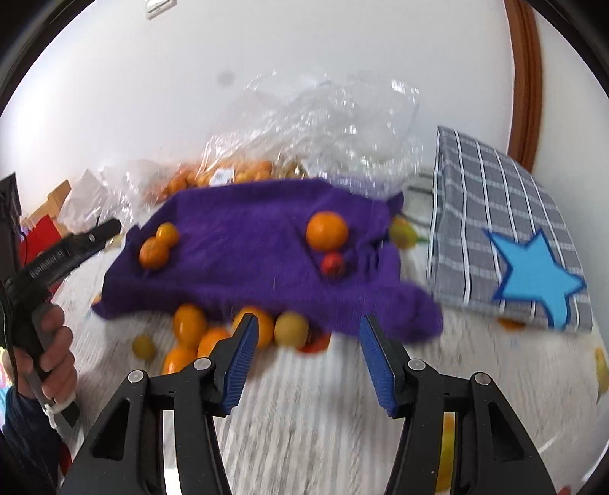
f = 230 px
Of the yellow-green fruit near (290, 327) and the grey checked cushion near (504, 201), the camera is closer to the yellow-green fruit.
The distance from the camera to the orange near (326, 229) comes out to 23 cm.
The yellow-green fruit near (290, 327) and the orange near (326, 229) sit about 11 cm from each other.
